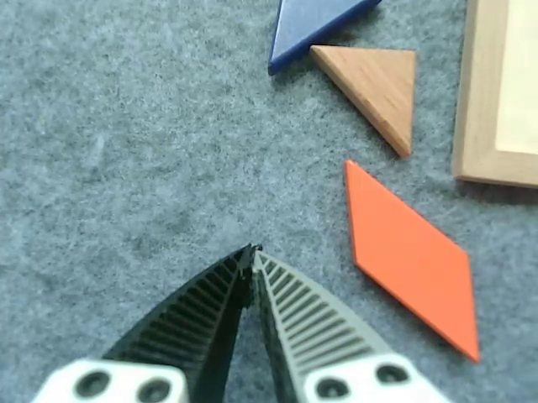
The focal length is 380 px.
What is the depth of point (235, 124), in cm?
13.5
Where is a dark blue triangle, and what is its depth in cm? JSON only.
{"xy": [313, 19], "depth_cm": 12.5}
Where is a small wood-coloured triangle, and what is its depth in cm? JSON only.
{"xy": [375, 83], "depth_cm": 12.4}
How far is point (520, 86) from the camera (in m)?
0.13
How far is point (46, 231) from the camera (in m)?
0.14
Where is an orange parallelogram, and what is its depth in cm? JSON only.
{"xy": [410, 262], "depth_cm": 12.0}
